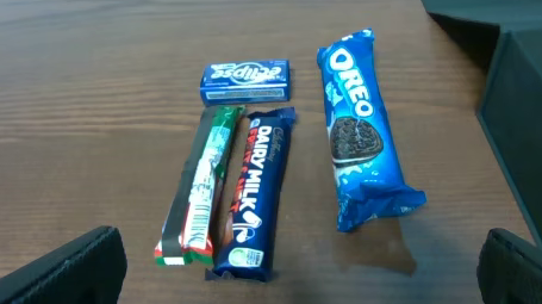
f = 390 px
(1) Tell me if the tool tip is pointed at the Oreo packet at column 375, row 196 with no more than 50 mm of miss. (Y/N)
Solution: N
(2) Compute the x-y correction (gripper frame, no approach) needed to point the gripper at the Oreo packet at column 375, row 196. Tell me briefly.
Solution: The gripper should go 46 mm right and 73 mm down.
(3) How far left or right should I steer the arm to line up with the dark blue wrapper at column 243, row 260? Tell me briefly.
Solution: 31 mm left, roughly.
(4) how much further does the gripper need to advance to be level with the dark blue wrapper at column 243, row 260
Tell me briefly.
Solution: Approximately 92 mm.
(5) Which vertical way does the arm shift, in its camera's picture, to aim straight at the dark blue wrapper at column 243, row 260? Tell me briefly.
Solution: Camera frame says down.
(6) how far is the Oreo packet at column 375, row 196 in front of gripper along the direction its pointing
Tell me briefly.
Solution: 113 mm forward.
